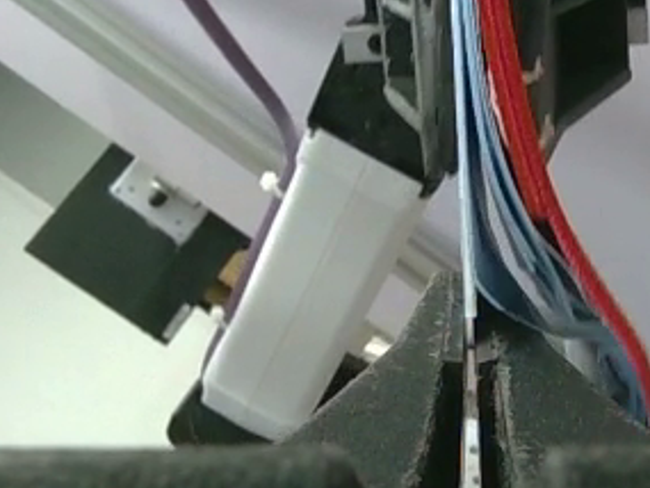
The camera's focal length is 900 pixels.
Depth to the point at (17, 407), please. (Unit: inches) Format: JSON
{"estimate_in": 109.4}
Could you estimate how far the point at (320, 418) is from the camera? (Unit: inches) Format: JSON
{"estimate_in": 3.6}
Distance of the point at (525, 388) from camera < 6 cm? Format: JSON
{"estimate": false}
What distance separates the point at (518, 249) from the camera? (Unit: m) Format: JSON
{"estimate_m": 0.129}
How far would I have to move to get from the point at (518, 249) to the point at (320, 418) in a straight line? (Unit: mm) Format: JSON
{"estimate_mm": 51}
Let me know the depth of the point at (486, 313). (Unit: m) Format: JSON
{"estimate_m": 0.120}
